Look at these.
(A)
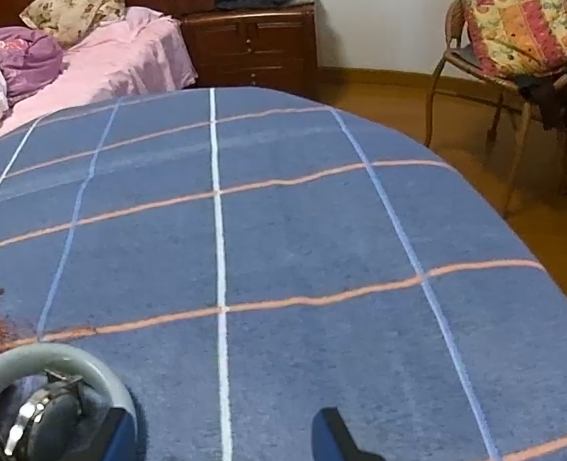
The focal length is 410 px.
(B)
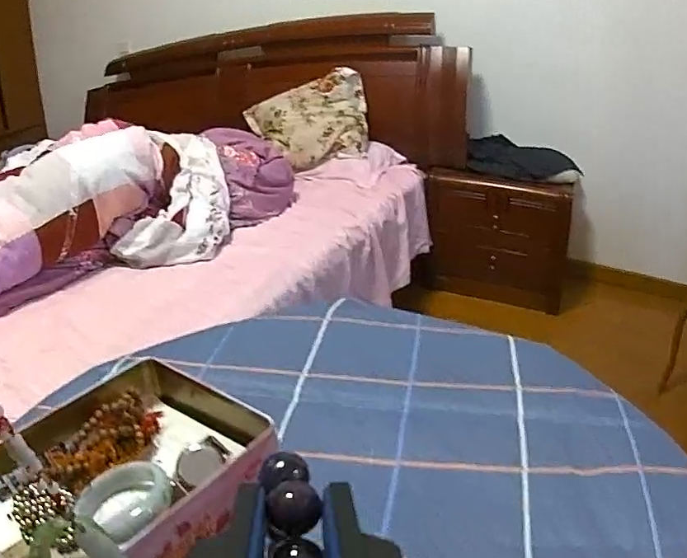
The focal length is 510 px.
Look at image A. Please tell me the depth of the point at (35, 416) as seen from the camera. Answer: About 11.3 cm
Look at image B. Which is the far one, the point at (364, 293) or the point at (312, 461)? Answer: The point at (364, 293)
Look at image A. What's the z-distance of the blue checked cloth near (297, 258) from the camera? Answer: About 19.8 cm
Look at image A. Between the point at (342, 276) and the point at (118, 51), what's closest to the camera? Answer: The point at (342, 276)
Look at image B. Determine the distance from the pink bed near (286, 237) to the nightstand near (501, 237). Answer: About 87.2 cm
